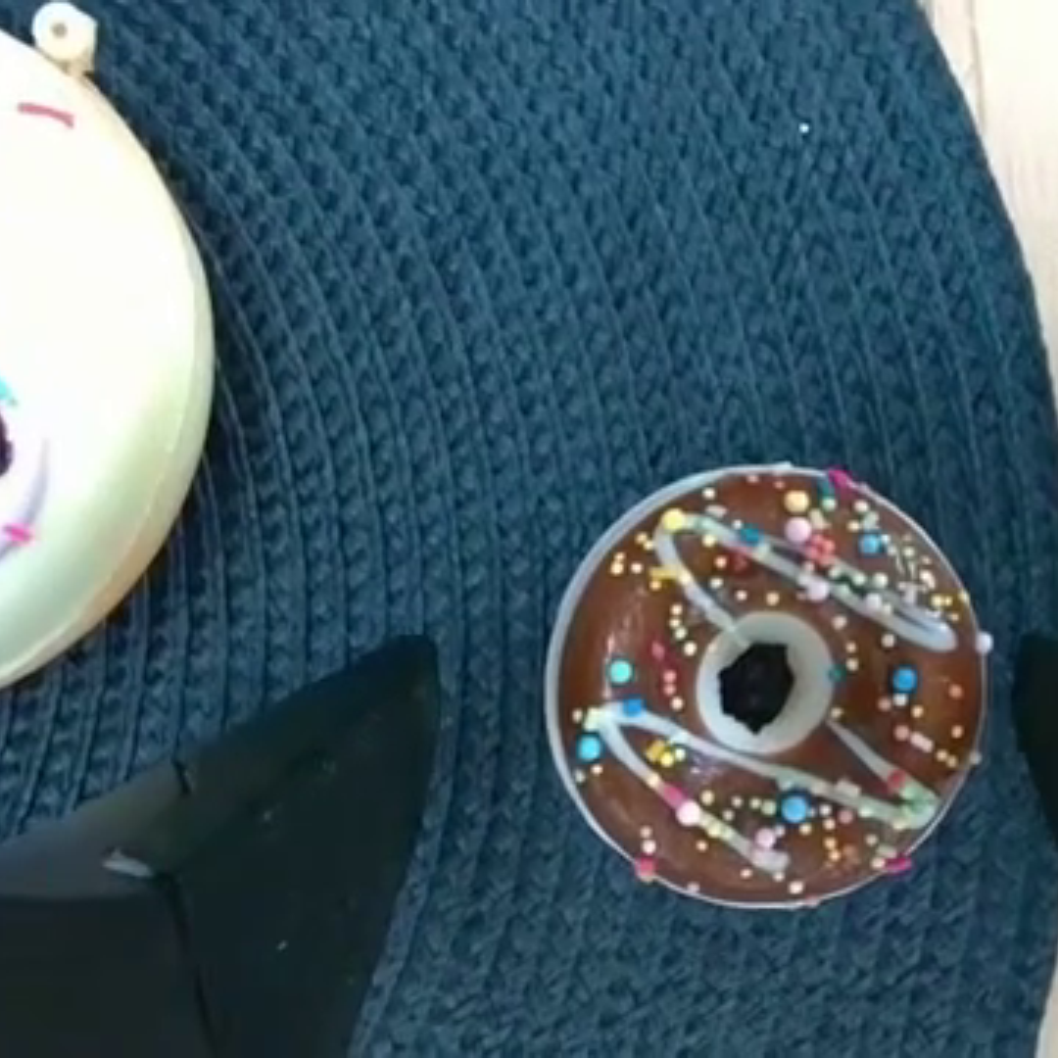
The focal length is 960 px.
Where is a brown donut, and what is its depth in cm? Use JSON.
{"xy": [768, 683], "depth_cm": 10.4}
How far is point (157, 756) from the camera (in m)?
0.118
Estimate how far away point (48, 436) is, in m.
0.094
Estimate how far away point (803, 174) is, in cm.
12.0
